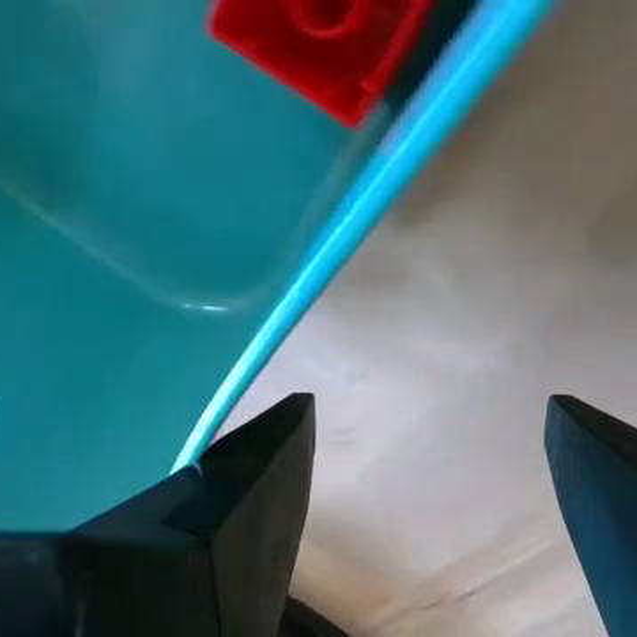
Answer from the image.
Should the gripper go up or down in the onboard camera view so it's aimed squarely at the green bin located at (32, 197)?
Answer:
up
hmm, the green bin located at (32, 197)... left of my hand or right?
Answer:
left
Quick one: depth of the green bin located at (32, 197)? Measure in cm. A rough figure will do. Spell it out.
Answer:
sixteen centimetres
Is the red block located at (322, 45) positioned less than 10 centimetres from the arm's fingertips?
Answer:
yes
